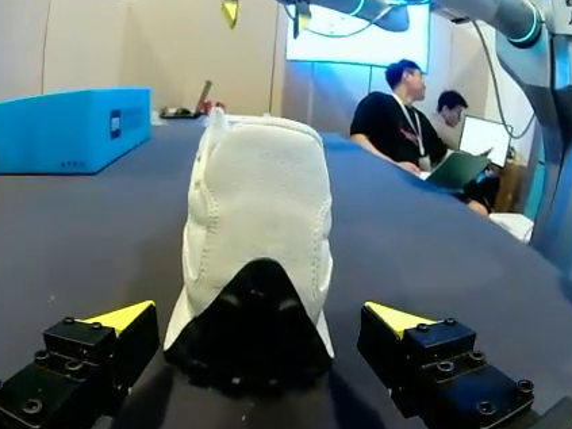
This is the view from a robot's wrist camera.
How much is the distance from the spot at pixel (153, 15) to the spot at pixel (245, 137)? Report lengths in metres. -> Just about 2.812 metres.
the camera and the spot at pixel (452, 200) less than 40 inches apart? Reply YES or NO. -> YES
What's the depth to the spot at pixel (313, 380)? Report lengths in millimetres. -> Depth: 134 millimetres.
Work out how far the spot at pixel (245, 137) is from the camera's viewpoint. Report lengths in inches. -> Looks like 3.6 inches.
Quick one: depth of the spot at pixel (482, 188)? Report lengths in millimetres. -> About 1995 millimetres from the camera.
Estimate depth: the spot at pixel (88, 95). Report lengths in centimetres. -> Maybe 33.2 centimetres.
